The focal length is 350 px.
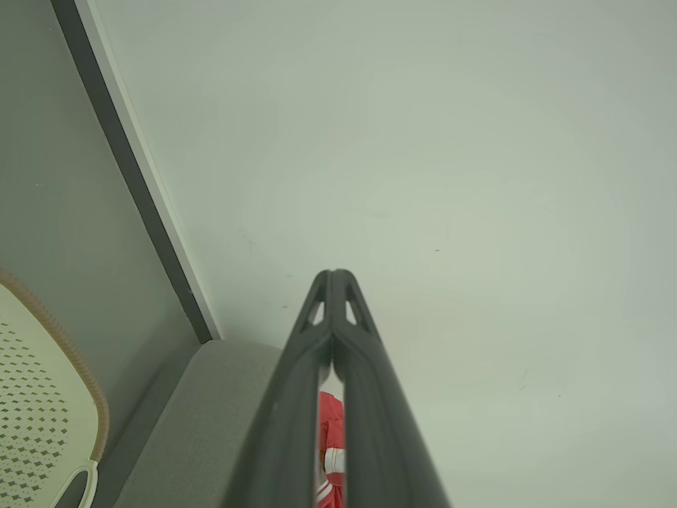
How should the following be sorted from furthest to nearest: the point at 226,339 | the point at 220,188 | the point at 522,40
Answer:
the point at 226,339
the point at 220,188
the point at 522,40

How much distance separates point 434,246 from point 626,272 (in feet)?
1.143

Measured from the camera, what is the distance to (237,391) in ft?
2.125

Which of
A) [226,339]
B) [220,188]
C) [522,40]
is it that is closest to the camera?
[522,40]

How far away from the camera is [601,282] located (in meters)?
0.624

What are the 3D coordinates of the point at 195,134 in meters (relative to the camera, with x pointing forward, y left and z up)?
(0.578, 0.241, 0.203)

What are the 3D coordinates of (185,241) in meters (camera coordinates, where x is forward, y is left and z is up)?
(0.687, 0.309, 0.025)

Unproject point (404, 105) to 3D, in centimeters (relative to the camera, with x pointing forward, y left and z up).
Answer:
(55.0, -10.4, 23.4)

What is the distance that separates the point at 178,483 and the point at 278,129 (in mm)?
588

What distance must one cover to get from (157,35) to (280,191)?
0.296 metres

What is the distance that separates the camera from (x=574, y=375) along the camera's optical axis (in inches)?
29.32

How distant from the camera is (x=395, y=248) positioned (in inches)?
26.02

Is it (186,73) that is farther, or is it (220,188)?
(220,188)

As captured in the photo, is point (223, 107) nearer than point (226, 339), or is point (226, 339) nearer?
point (223, 107)

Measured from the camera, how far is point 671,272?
0.605 metres

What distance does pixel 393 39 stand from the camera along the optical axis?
1.657ft

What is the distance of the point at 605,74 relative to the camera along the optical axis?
475mm

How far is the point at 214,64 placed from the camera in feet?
1.715

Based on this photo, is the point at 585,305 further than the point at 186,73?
Yes

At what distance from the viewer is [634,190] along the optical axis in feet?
1.773

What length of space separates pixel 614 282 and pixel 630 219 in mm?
128

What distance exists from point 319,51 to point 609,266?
612 millimetres

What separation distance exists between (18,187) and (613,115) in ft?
2.825
